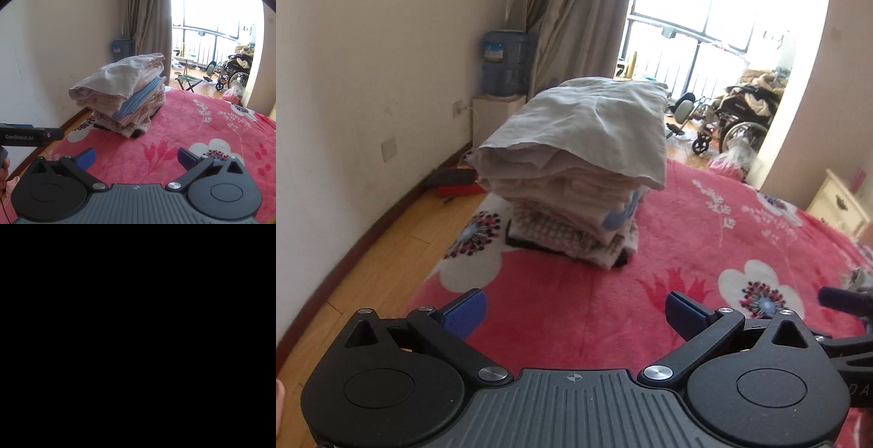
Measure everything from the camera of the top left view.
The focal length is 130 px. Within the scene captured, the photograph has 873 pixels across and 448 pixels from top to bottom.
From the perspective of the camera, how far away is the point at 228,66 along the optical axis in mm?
1574

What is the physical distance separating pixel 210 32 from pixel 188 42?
656 millimetres

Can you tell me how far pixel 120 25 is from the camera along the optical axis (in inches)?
58.23

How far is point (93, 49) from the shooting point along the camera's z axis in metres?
1.290

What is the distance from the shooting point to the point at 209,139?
1.492 feet

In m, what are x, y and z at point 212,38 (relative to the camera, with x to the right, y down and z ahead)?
(1.816, -1.948, 2.264)

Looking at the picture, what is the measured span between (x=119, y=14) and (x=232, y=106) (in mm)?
1789

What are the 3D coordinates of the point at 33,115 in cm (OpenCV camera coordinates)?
(-94.9, -2.9, 89.6)

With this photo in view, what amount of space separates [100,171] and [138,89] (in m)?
0.286

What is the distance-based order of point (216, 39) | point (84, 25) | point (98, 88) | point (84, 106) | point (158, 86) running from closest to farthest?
point (98, 88) < point (84, 106) < point (158, 86) < point (84, 25) < point (216, 39)

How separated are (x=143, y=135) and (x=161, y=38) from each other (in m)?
1.385

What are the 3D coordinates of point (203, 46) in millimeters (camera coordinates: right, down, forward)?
(1634, -1785, 2499)

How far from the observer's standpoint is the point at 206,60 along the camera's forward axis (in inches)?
104.29

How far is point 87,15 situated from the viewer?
3.258ft

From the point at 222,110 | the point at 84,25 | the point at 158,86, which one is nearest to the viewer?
the point at 158,86

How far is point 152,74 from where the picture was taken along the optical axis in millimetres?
456

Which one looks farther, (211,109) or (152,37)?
(152,37)

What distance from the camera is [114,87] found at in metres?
0.323

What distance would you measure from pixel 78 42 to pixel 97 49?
0.955ft

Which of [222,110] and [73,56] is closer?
[222,110]

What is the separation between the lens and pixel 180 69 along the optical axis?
262.8 cm

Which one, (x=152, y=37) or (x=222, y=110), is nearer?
(x=222, y=110)

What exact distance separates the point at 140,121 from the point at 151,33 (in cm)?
140.1
